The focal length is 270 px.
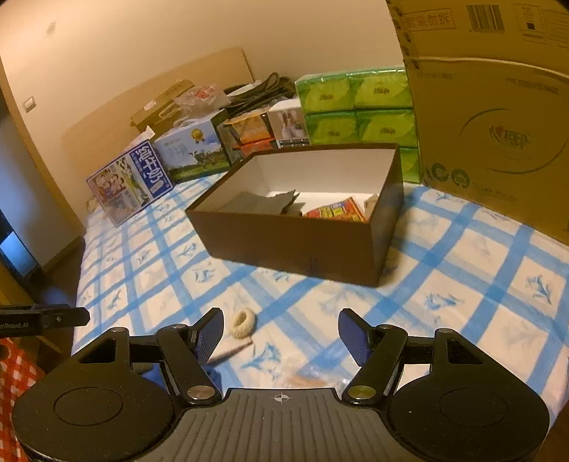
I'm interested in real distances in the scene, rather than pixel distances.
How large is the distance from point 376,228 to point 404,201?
0.216 meters

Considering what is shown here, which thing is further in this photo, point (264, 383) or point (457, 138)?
point (457, 138)

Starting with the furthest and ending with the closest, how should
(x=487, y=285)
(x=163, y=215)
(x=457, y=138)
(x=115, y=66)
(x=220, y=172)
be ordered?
1. (x=115, y=66)
2. (x=220, y=172)
3. (x=163, y=215)
4. (x=457, y=138)
5. (x=487, y=285)

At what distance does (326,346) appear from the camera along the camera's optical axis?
321mm

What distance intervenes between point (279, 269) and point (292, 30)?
1376 millimetres

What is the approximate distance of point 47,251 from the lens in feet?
7.104

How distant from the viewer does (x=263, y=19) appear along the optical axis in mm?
1292

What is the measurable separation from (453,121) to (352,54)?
2.942 ft

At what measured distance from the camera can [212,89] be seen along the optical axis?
50.58 inches

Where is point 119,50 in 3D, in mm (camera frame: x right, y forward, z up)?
(-1044, 1232, 1181)

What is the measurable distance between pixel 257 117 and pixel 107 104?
1.216 metres

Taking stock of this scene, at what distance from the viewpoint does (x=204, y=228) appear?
1.598 ft

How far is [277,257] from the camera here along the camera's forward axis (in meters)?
0.432

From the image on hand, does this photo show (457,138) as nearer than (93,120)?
Yes

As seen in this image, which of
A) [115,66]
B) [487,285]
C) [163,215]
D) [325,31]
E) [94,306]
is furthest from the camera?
[115,66]

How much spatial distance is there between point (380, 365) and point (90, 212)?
1632mm

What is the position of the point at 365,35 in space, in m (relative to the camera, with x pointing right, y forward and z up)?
(0.343, 0.914, 0.839)

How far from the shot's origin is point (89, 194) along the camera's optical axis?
1451mm

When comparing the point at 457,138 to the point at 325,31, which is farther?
the point at 325,31

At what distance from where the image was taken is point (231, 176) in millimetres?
583

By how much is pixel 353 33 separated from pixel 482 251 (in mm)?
1081

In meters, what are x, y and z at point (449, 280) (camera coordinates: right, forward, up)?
(0.232, 0.332, -0.066)

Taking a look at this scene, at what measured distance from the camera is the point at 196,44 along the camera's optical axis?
148.7 cm
